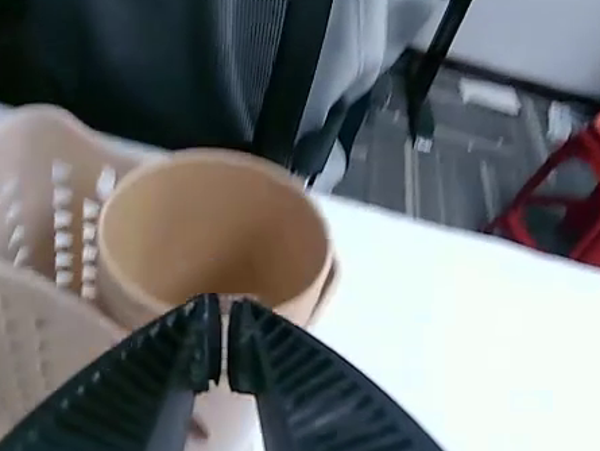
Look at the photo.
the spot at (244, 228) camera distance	23.2 cm
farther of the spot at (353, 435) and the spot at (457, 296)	the spot at (457, 296)
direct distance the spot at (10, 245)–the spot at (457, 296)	29.6 cm
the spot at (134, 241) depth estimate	21.5 cm
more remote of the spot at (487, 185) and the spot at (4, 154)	the spot at (487, 185)
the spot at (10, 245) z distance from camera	27.0 cm
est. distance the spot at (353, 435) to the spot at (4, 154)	20.4 cm
